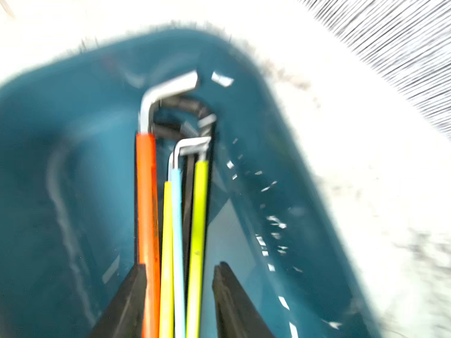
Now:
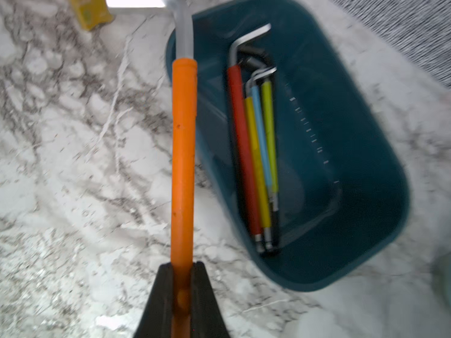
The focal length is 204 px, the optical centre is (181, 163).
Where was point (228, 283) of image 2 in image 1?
out of view
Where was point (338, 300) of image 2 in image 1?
out of view
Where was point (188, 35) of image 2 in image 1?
moved
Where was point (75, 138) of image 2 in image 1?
out of view
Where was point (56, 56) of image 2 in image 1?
out of view
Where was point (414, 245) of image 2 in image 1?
out of view
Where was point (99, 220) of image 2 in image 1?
out of view
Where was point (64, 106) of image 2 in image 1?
out of view
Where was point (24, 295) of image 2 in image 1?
out of view
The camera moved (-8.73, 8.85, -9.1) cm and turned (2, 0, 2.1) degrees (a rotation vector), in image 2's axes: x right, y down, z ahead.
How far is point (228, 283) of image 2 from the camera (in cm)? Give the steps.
Same point in image 1: out of view, so can't triangulate
Depth by eye ≈ 21.8 cm
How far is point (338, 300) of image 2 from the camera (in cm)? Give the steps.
Same point in image 1: out of view, so can't triangulate
Depth by eye ≈ 22.6 cm
